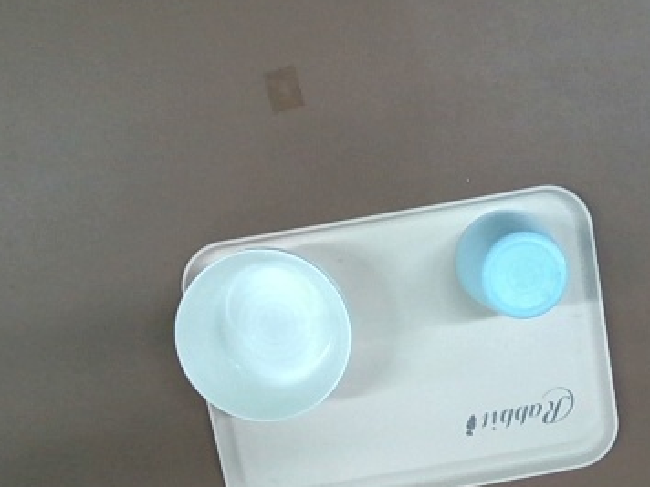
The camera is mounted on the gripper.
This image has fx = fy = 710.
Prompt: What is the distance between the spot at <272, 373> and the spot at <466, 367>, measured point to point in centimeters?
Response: About 14.7 centimeters.

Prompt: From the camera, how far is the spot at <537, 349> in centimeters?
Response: I'd estimate 52.5 centimeters.

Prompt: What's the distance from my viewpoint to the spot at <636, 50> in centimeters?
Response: The spot at <636, 50> sits about 50.1 centimeters away.

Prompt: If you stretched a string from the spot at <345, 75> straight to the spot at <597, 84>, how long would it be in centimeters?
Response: It's about 18.4 centimeters.

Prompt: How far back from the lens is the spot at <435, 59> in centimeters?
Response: Approximately 51.5 centimeters.

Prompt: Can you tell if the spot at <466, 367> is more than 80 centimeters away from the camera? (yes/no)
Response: No.

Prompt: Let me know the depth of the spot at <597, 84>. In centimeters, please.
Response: Approximately 50.5 centimeters.

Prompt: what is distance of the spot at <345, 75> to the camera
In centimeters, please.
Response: About 52.2 centimeters.

